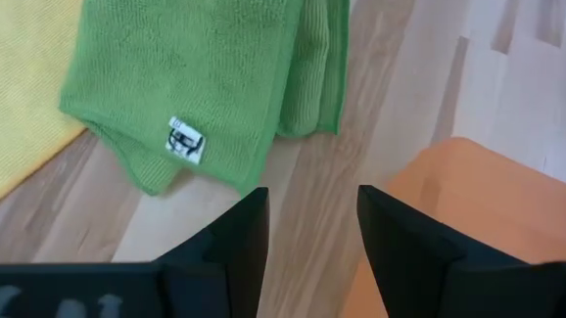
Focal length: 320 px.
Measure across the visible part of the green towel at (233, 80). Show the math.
Real size ≈ 17.4 cm
Opposite edges: (67, 80), (344, 80)
Apparent size = 344 - 67 = 277 px
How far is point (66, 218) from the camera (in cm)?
20.2
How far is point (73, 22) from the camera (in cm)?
22.8
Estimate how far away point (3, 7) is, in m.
0.23
